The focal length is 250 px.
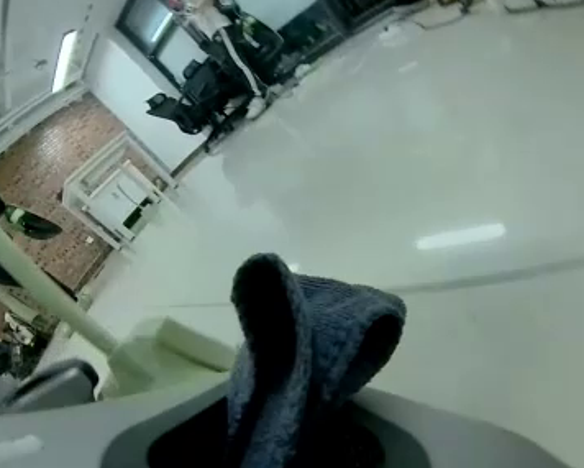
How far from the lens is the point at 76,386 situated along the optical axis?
0.11m

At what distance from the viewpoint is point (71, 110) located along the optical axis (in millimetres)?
3233

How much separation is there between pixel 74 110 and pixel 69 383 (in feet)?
17.64

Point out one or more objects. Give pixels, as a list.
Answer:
- cloth [299, 352]

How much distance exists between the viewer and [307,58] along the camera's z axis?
277.7 centimetres

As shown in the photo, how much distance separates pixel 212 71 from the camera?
2939 mm

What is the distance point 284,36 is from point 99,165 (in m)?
2.59

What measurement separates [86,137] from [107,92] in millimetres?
880

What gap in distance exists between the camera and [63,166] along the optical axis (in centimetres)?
306.1

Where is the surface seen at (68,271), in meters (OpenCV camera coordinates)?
(-3.346, 0.505, 2.871)

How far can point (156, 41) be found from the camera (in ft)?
9.68

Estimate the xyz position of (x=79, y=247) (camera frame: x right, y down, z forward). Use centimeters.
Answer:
(-327.3, 14.4, 307.8)

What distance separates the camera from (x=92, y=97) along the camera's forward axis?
11.612 ft

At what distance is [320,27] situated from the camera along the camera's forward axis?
250.2 centimetres
